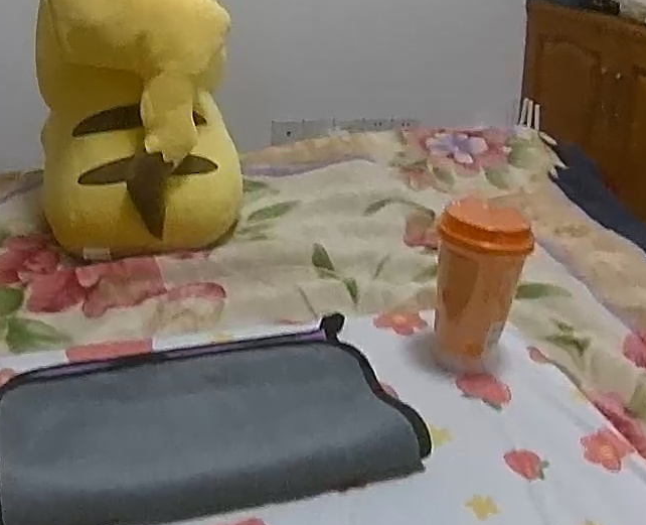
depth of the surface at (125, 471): 46 centimeters.
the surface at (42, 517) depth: 41 centimeters.
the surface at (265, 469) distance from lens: 47 centimeters.
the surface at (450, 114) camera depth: 212 centimeters.
